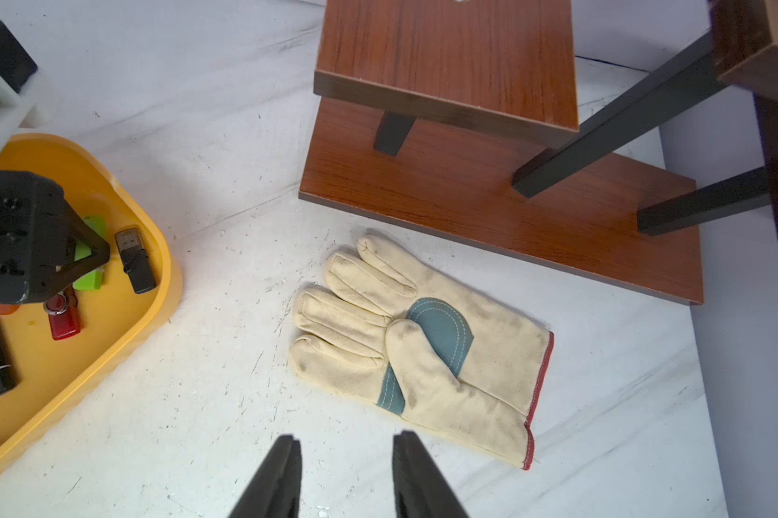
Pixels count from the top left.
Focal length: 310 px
L/R offset to the work glove at pixel (448,366): 96 mm to the right
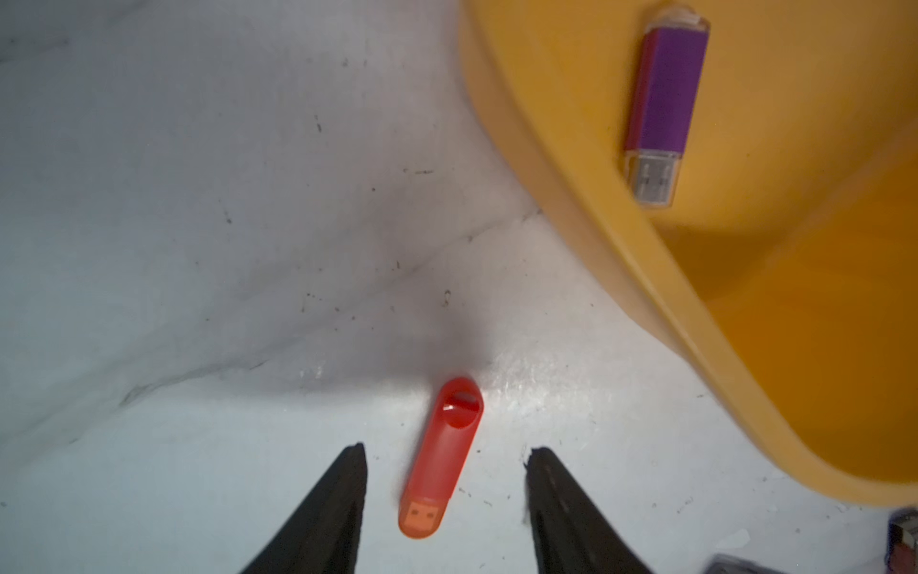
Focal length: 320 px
L/R offset to the purple flash drive at pixel (677,30): 63 mm to the right
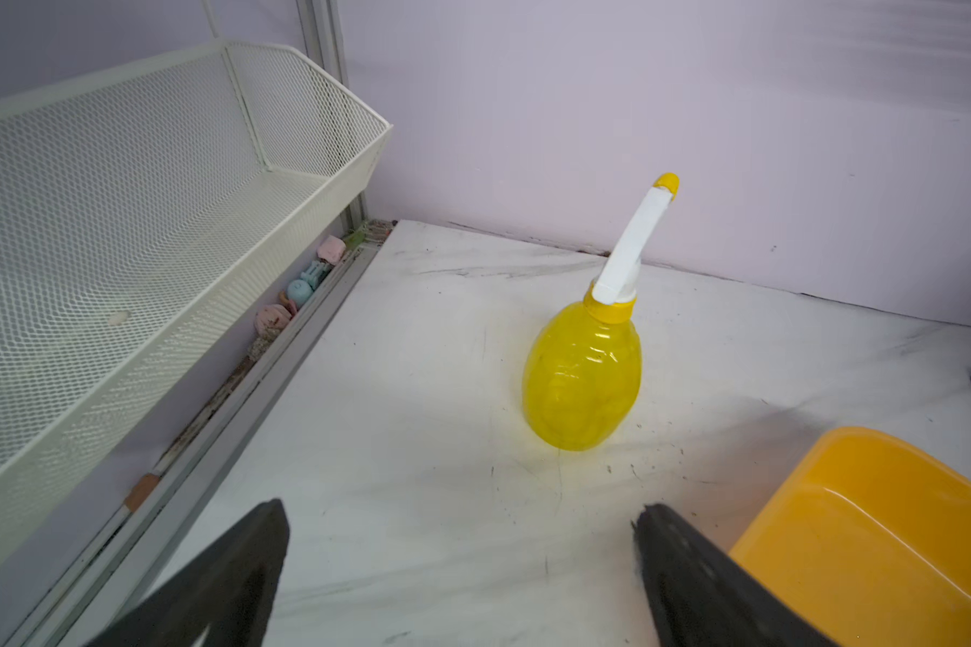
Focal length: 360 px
L/R offset to the shallow yellow plastic storage box at pixel (870,542): 295 mm to the right
